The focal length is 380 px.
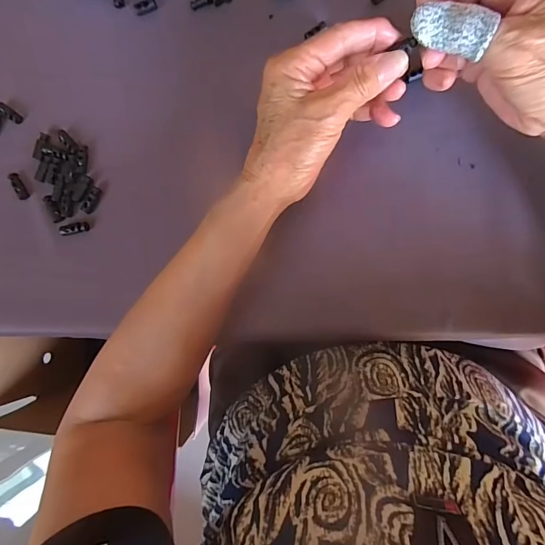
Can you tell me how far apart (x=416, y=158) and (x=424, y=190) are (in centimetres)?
2.6

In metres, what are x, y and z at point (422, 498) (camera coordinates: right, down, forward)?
(0.090, 0.136, 0.229)

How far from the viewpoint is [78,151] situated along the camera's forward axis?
335 millimetres

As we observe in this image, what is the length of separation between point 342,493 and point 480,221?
8.56 inches

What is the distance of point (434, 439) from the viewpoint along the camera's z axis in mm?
271

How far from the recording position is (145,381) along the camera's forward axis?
10.99 inches

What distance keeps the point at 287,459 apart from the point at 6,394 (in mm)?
631

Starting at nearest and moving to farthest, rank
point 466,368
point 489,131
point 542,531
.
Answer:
point 542,531, point 489,131, point 466,368

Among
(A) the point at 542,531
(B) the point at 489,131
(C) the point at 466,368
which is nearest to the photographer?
(A) the point at 542,531

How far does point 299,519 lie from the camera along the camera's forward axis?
0.211m

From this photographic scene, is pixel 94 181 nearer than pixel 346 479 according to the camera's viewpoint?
No

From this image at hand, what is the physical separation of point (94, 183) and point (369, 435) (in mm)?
312

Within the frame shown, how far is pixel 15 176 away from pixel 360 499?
1.252ft

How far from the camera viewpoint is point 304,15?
1.035 feet

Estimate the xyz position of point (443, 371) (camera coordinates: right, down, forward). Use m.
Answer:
(0.143, 0.083, 0.319)

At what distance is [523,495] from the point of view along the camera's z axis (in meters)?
0.236

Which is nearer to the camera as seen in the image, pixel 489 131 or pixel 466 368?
pixel 489 131

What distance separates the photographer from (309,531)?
203mm

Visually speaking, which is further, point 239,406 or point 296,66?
point 239,406

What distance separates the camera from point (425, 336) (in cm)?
29.9

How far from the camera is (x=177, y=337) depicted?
10.73 inches

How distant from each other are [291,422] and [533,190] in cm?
25.8

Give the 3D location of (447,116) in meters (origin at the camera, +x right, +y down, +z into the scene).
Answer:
(0.134, -0.119, 0.290)
